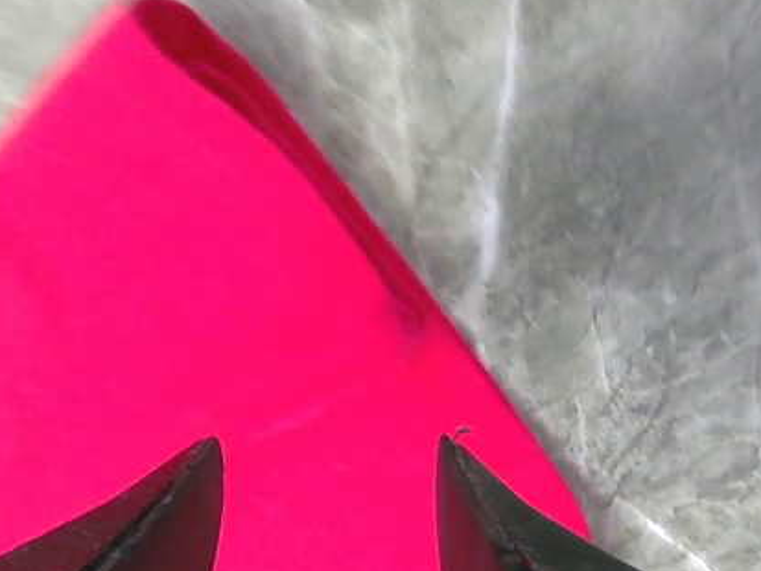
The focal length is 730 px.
Prompt: Should you shift left or right to be lined up with the red fabric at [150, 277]? Answer in JSON.
Response: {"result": "left"}

Prompt: Please estimate how far the red fabric lies ahead of the gripper tips along its pointing axis. (in inches) Answer in JSON.
Response: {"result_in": 2.5}

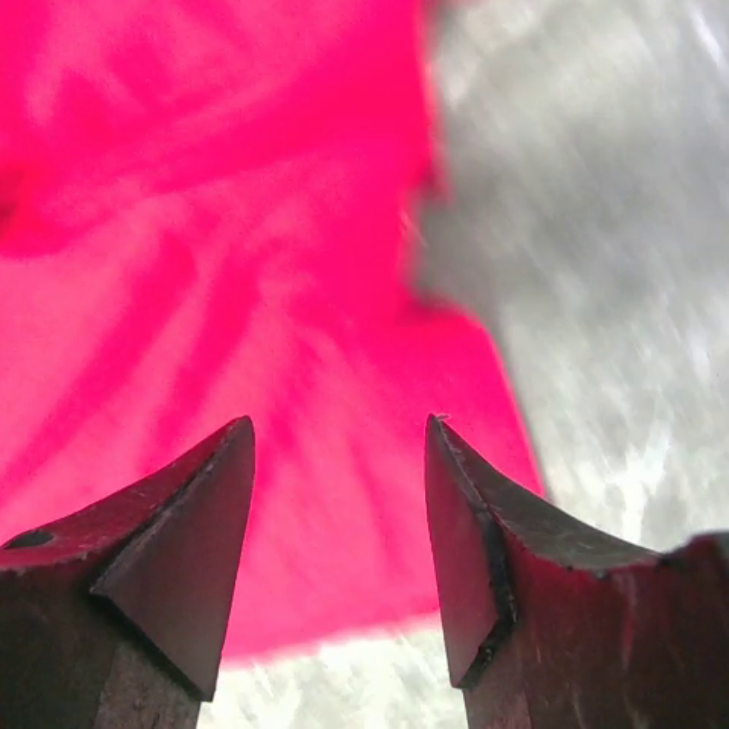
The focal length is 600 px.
Prompt: Should you shift left or right to be lined up with the red fabric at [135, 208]? Answer in JSON.
Response: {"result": "left"}

Prompt: Please estimate how far the red fabric lies ahead of the gripper tips along its pointing axis. (in inches) Answer in JSON.
Response: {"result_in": 3.0}

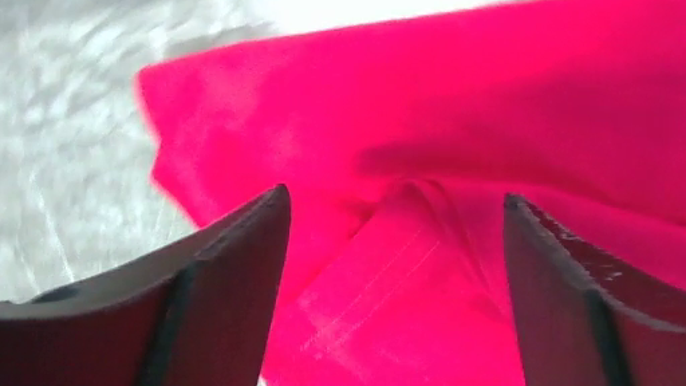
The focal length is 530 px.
Prompt: Should you shift left or right to be lined up with the red fabric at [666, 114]? Answer in JSON.
Response: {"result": "right"}

Prompt: Please estimate how far the red fabric lies ahead of the gripper tips along its pointing axis. (in inches) Answer in JSON.
Response: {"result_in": 1.1}

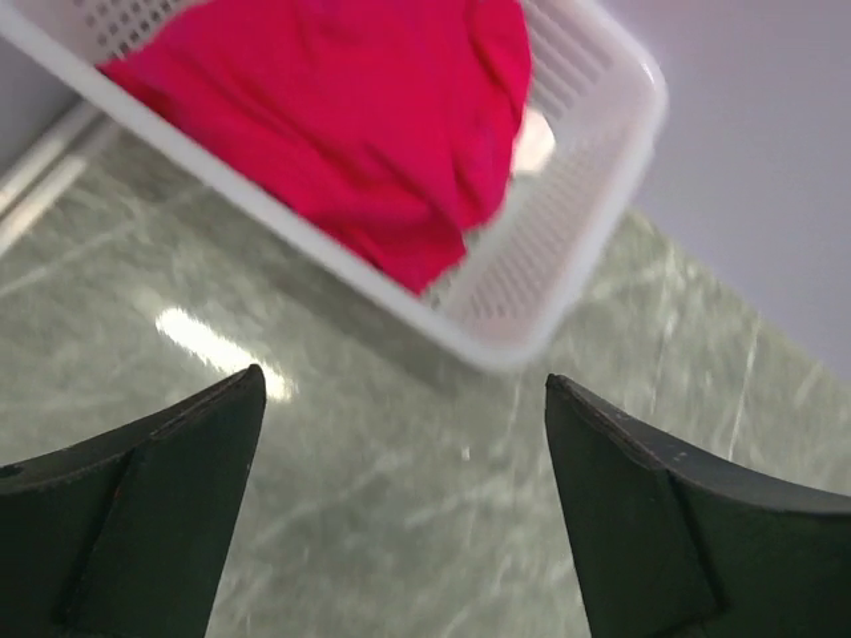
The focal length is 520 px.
Prompt: Should you shift left or right to be lined up with the red cloth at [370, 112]? Answer in JSON.
Response: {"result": "left"}

Prompt: Please estimate how far the red cloth lies ahead of the gripper tips along its pointing axis. (in inches) Answer in JSON.
Response: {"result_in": 7.1}

